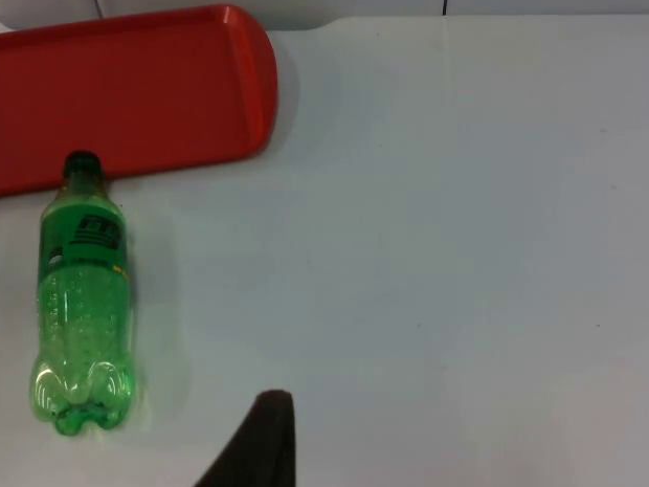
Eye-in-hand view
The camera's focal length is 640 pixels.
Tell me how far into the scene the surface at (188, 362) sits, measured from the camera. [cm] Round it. Close to 45 cm.
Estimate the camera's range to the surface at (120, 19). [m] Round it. The camera is 0.73 m from the surface at (120, 19).
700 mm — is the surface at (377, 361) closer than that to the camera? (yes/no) Yes.
